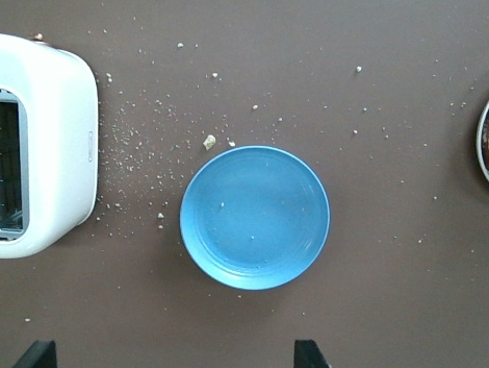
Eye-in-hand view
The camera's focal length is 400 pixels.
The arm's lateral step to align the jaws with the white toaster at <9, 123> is 187mm to the left.
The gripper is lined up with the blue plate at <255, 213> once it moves 82mm to the right and 5mm up.
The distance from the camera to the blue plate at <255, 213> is 552mm.
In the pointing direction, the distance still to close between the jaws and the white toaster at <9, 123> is 256mm.
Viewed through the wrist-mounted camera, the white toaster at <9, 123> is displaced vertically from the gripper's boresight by 115mm up.
